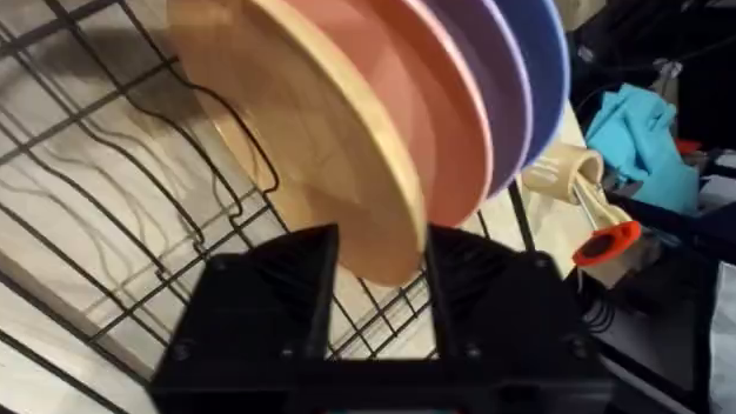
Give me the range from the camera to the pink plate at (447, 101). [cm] approximately 19.1 cm
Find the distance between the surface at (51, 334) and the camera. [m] approximately 0.270 m
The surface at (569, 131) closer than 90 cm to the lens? yes
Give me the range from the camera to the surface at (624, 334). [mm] approximately 2334 mm
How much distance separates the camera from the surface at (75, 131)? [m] approximately 0.242 m
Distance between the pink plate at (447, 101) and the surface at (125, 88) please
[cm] approximately 18.3 cm
